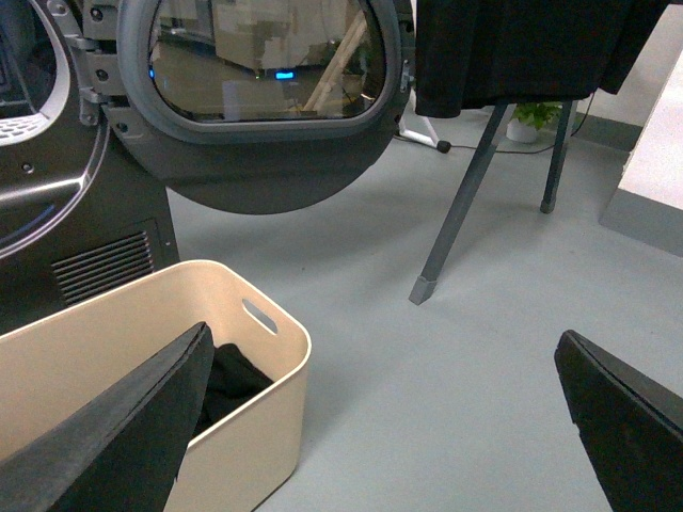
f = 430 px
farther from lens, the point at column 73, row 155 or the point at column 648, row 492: The point at column 73, row 155.
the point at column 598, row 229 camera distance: 134.2 centimeters.
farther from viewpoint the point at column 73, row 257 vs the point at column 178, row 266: The point at column 73, row 257.
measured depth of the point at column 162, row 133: 60.7 centimeters.
